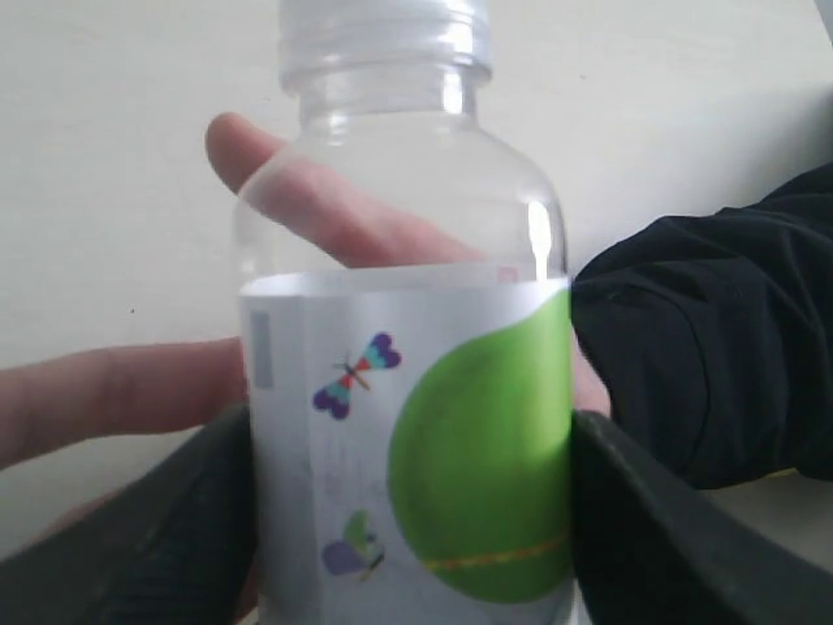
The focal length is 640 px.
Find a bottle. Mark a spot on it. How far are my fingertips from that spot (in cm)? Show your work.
Where the fingertips would meet: pixel (422, 454), depth: about 12.0 cm
Bottle: pixel (409, 371), depth: about 9.7 cm
Forward = object depth - fingertip depth = 9.7 - 12.0 = -2.3 cm
Right of the fingertips: about -0.2 cm
Down from the fingertips: about -1.9 cm
Total distance = sqrt(forward^2 + right^2 + down^2) = sqrt((-2.3)^2 + (-0.2)^2 + (-1.9)^2) = 3.0 cm
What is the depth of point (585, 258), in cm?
37.2
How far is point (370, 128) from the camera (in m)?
0.113
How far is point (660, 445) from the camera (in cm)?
30.5
